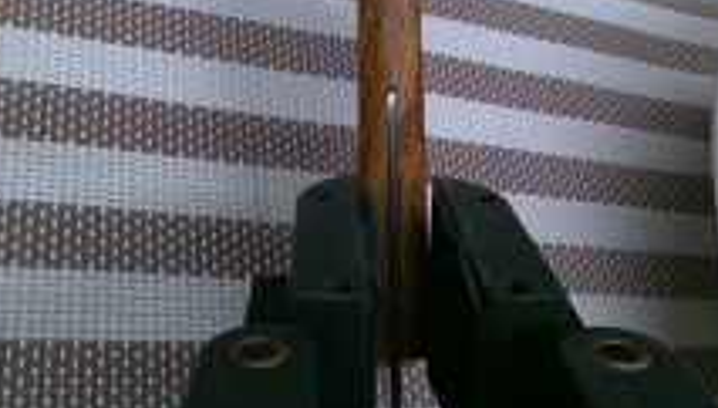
What is the direct line distance between pixel (369, 325) and the spot at (389, 55) in cm? Round it.
Answer: 4 cm
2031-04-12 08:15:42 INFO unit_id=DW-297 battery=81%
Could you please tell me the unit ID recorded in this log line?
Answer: The unit ID is DW-297.
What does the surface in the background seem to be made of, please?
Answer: Coarsely woven material
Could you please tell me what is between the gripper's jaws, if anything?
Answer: A brown wooden handle with a metal strip
Hey, which is nearer the camera, pixel (112, 45) or the spot at (389, 55)?
Answer: The spot at (389, 55)
Depth reading at pixel (507, 237) in cm? Round it.
Answer: 9 cm
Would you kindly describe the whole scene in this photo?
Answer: Two black gripper jaws reach in from the bottom of the view, on either side of a brown wooden handle with a thin metal strip set into it. Behind them is a woven surface with alternating white and brownish stripes.
I'd like to know which is nearer the camera: pixel (369, 325) or pixel (106, 170).
Answer: Pixel (369, 325)
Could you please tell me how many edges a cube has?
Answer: Twelve edges
